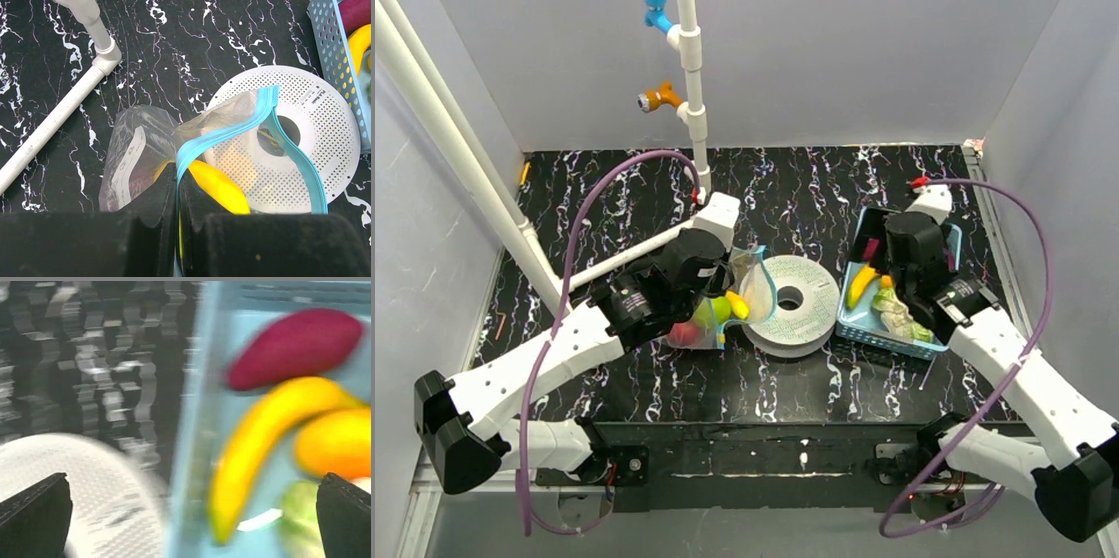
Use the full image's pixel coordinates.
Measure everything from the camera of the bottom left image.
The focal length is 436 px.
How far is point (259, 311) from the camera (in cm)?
38.6
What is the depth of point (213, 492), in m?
0.33
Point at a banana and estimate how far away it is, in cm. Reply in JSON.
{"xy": [264, 438], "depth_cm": 33.1}
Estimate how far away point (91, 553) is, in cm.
30.1
